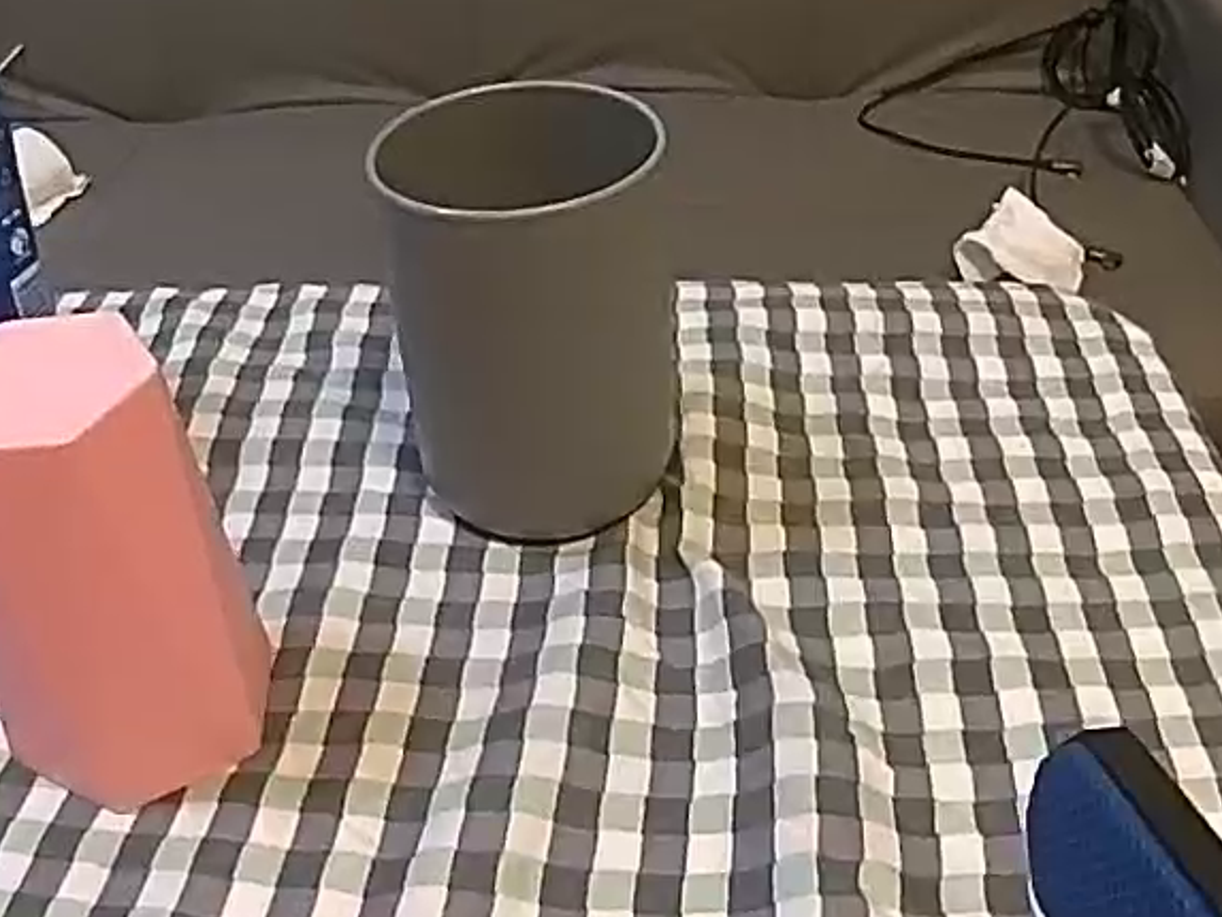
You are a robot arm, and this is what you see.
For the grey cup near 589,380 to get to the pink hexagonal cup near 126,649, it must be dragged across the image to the left.
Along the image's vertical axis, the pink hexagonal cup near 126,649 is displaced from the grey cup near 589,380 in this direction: down.
